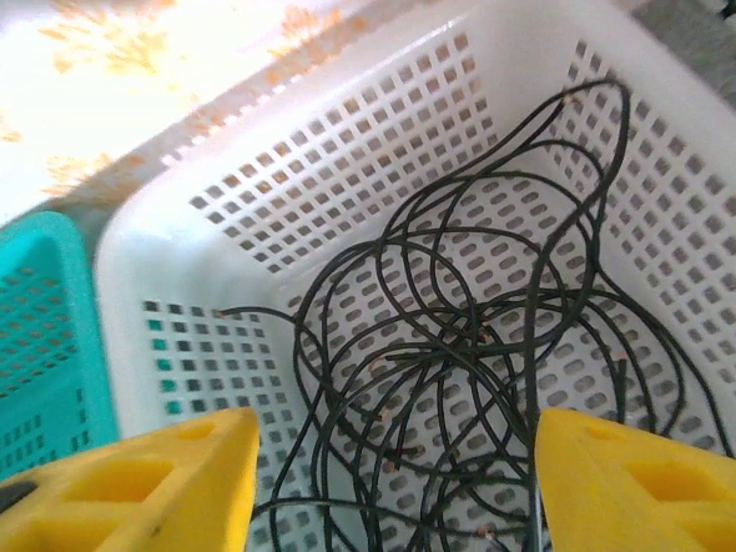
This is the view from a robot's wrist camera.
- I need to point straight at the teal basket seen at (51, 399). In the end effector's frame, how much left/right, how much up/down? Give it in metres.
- Left 0.244 m; down 0.172 m
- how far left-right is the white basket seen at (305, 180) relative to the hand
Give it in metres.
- Left 0.051 m
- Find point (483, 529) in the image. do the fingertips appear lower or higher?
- Higher
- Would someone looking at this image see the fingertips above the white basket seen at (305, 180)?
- No
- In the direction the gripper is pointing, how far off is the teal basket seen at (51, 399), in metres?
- About 0.191 m
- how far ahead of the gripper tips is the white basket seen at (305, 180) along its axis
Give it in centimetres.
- About 18.8 cm
